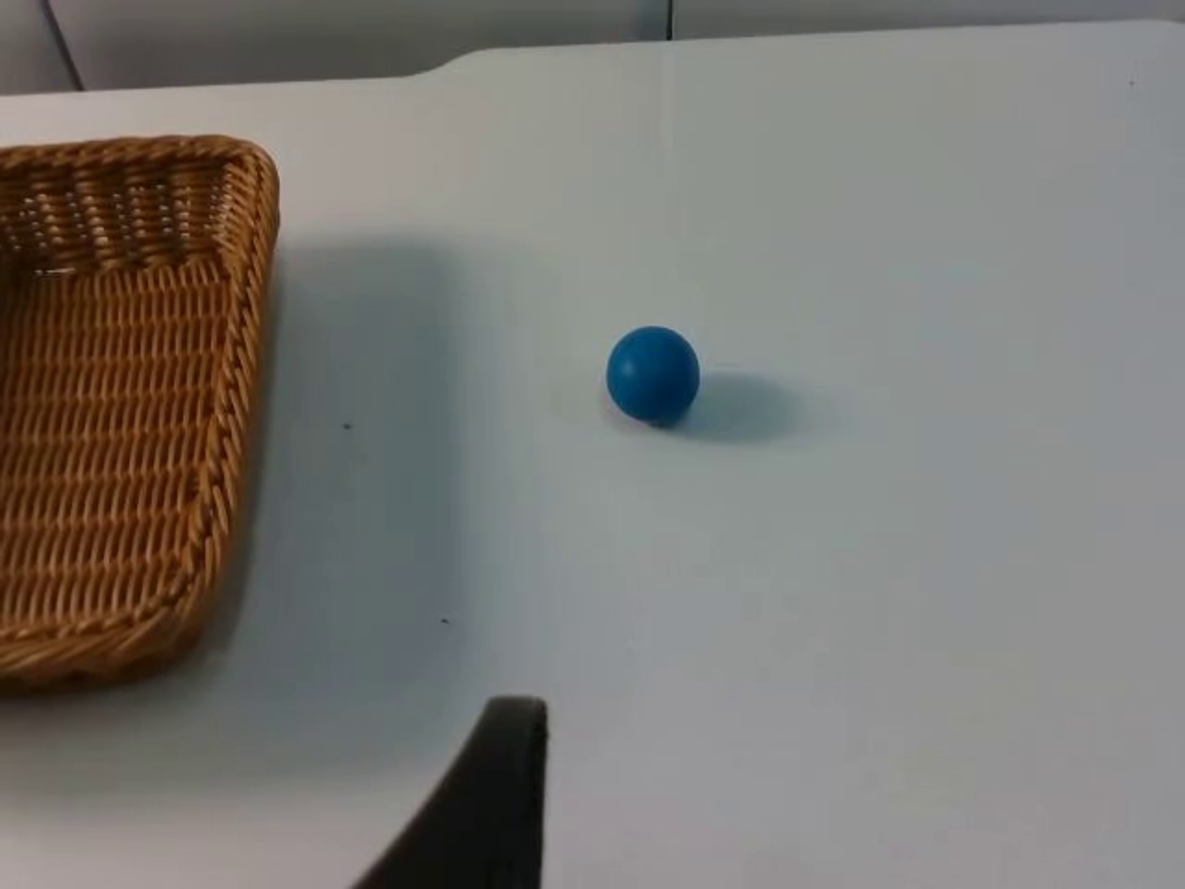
Could you tell me whether the ball seen at x=652, y=371 would fit into a gap 2 cm wide? (Y/N)
=> N
